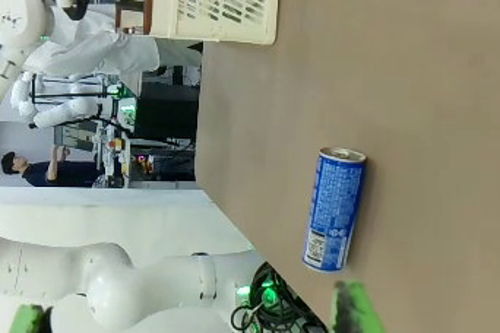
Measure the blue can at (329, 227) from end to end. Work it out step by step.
True size: about 14.1 cm
Endpoints: (320, 271), (345, 149)
Size in pixels = sqrt((345 - 320)^2 + (271 - 149)^2) = 125 px
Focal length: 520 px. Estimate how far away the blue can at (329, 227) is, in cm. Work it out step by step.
Depth = focal length * true size / size in pixels = 520 * 14.1 / 125 = 58.7 cm
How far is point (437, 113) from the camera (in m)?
0.45
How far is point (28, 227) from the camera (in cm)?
194.5
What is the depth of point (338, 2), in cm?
61.3
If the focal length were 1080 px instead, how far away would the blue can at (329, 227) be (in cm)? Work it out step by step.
Depth = focal length * true size / size in pixels = 1080 * 14.1 / 125 = 121.8 cm
